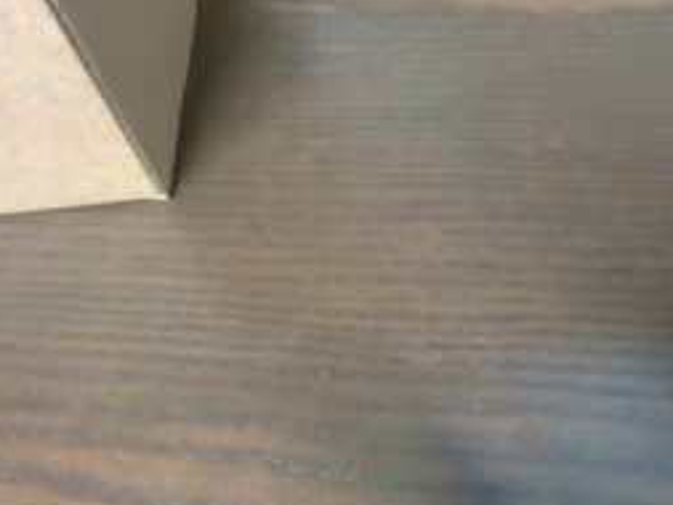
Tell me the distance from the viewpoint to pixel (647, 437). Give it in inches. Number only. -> 8
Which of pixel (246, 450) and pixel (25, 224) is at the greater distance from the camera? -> pixel (25, 224)
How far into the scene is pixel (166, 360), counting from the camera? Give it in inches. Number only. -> 9
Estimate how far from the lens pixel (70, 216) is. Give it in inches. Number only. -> 11
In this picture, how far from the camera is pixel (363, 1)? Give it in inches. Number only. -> 12
